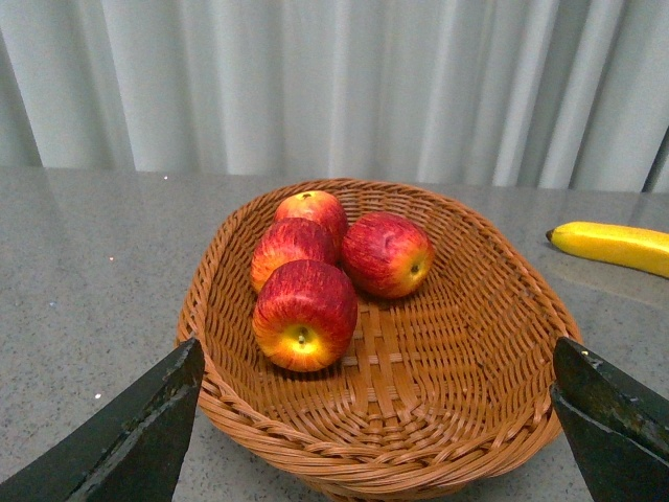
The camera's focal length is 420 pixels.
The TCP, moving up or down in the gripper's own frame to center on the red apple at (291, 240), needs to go 2.9 inches down.
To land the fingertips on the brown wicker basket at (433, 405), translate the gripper 2.1 inches right, 5.4 inches down and 3.9 inches forward.
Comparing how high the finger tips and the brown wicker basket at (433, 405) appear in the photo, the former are higher.
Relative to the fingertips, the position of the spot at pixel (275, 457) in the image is lower.
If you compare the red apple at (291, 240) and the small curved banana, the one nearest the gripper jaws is the red apple.
